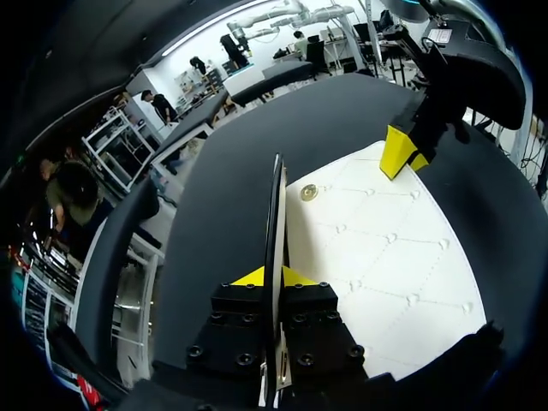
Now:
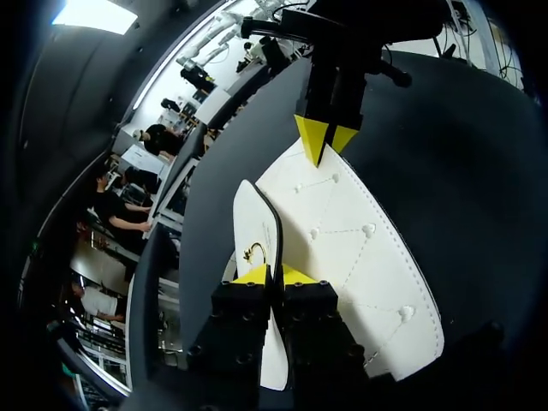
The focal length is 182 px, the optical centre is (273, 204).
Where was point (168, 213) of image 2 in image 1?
[160, 168]
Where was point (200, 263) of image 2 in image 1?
[202, 236]
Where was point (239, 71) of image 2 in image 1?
[275, 58]
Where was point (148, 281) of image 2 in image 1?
[121, 233]
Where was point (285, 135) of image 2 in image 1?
[335, 141]
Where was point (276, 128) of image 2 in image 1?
[325, 130]
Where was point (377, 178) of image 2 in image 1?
hidden
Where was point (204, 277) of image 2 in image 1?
[204, 254]
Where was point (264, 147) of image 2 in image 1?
[307, 143]
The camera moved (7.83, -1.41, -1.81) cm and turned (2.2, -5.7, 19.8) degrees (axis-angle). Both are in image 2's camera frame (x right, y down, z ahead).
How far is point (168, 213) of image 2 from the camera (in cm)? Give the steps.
Match in image 1: (160, 168)
Lens distortion: too large to triangulate
Depth by eye ≈ 155.1 cm
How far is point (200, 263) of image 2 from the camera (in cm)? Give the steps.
Match in image 1: (202, 236)
Lens distortion: too large to triangulate
Depth by eye ≈ 33.1 cm
